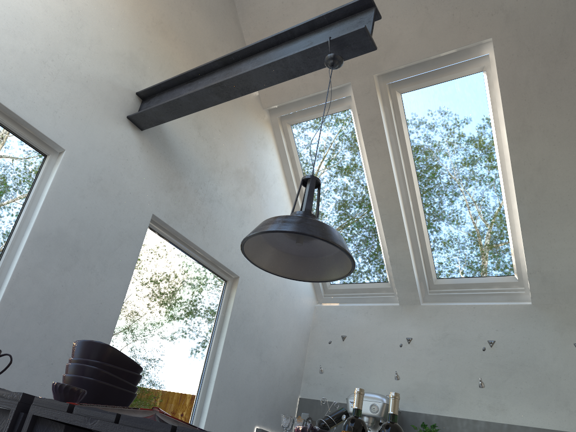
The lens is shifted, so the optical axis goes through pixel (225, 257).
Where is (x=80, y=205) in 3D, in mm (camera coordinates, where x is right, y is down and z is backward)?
(-820, -295, -2766)

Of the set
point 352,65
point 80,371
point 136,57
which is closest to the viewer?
point 80,371

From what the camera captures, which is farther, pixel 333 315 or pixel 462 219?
pixel 333 315

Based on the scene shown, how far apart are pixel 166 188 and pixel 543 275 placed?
2.72 m

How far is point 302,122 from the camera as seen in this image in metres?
4.31

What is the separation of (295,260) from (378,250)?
2.55 meters

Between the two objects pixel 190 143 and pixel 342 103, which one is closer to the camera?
pixel 190 143

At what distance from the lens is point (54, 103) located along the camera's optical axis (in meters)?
2.69

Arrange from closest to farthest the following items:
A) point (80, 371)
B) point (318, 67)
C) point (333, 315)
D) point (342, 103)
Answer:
point (80, 371), point (318, 67), point (342, 103), point (333, 315)

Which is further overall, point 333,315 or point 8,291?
point 333,315

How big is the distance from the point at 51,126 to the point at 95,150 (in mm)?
294

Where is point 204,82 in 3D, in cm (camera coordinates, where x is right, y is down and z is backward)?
(-12, -100, -281)

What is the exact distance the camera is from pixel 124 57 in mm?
3102

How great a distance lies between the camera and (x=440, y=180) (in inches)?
151

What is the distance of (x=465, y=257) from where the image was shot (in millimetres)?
3930

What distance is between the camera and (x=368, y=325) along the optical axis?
4.31m

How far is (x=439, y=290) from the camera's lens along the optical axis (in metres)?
4.09

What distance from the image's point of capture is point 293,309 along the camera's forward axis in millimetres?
4436

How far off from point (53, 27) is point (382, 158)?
8.20 ft

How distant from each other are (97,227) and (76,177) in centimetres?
30

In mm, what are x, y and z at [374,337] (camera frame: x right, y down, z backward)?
(1260, 684, -4220)

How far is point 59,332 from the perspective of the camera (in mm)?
2602

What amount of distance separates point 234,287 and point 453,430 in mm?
1880
